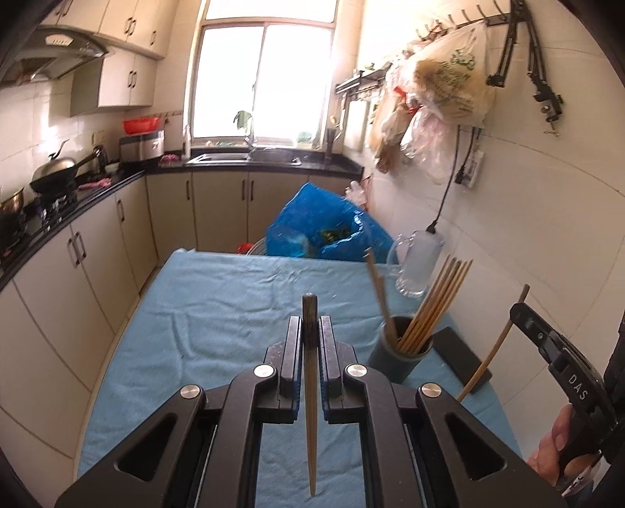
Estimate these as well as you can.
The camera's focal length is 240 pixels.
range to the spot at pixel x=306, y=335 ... 11.5 centimeters
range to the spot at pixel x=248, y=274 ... 55.1 centimeters
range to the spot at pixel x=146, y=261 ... 139.6 centimeters
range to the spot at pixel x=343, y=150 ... 178.5 centimeters
